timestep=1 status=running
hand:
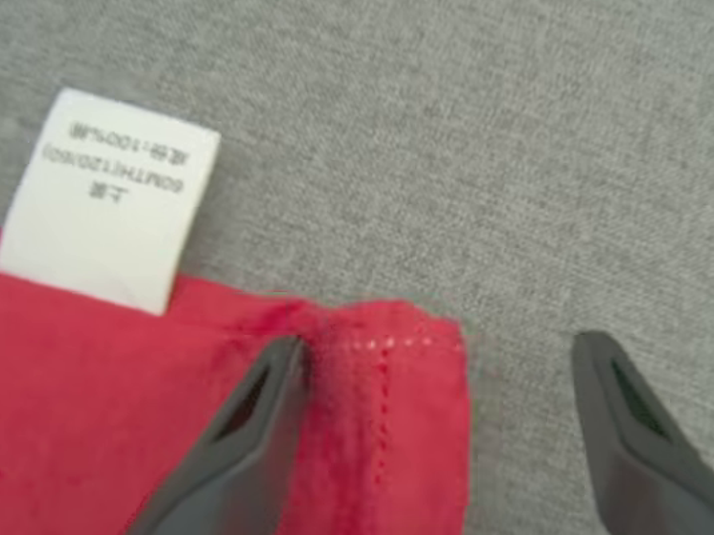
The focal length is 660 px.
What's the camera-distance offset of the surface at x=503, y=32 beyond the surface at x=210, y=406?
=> Close to 0.034 m.
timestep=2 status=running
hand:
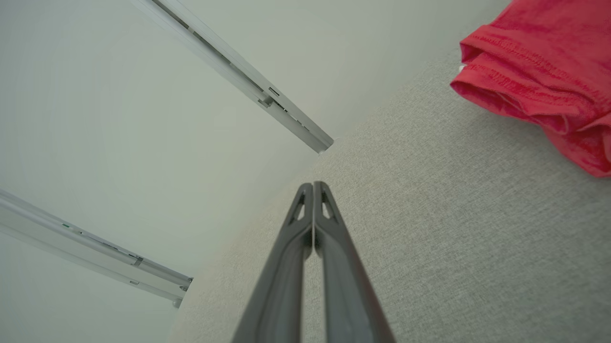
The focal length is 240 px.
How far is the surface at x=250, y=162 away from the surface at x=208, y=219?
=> 0.361 m
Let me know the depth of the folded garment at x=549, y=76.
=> The camera is 0.144 m from the folded garment at x=549, y=76.
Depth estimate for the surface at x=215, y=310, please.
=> I'd say 0.404 m.
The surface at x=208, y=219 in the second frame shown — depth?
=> That's 1.003 m.
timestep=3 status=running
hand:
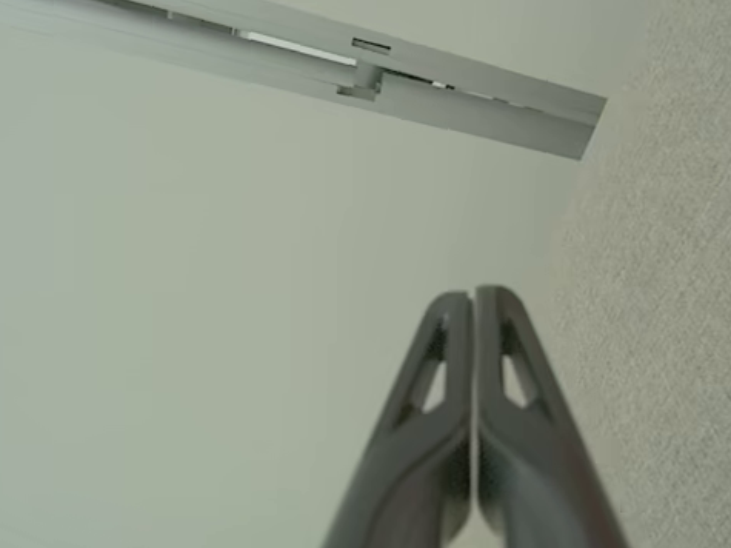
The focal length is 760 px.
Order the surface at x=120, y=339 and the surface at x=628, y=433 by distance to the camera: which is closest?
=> The nearer one is the surface at x=628, y=433.
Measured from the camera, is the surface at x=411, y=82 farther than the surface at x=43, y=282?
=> no
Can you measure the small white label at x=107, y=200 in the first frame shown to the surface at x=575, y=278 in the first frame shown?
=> 0.083 m
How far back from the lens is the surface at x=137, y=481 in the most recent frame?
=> I'd say 1.083 m.
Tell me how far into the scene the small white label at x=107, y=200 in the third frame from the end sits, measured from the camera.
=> The depth is 0.111 m.
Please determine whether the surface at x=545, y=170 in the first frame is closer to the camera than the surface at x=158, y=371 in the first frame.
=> no
